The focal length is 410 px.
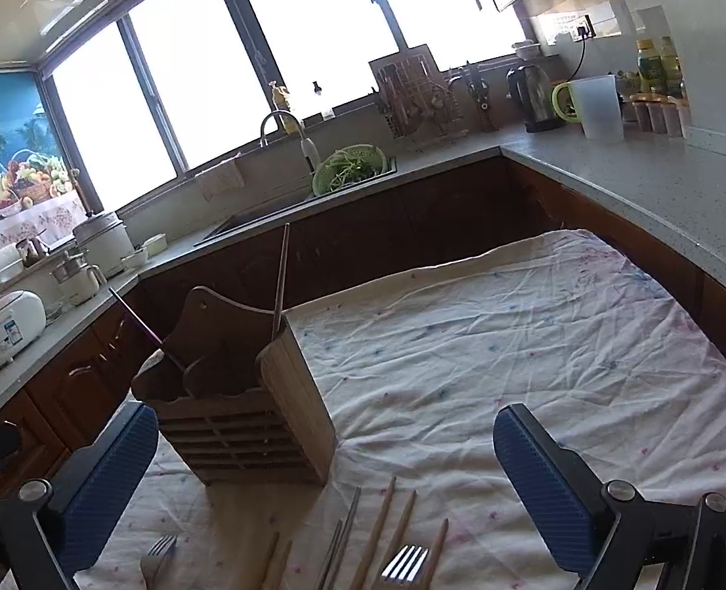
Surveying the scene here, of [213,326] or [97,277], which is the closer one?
[213,326]

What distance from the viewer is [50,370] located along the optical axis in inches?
36.51

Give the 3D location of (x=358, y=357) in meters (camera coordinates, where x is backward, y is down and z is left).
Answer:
(-0.492, 0.076, 0.005)

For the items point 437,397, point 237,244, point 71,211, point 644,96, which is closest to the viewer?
point 437,397

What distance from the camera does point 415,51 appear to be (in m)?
1.432

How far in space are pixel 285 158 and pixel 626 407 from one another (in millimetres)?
1713

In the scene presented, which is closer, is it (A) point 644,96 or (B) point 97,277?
(A) point 644,96

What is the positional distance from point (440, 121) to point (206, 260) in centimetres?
104.7

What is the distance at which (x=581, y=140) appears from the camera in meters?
0.881

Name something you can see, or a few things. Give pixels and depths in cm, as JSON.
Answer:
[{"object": "tabletop", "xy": [543, 335], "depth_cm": 40.0}]

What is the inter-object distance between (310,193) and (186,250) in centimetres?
54.4

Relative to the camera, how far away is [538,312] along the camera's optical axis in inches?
17.29

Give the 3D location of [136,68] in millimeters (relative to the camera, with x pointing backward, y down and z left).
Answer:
(-1713, -1259, 1221)

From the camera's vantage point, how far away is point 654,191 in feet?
1.570

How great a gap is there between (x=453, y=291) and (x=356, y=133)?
4.389 ft

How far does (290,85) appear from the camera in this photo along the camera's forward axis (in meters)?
1.753

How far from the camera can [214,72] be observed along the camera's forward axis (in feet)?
5.761

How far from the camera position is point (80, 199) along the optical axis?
193.1cm
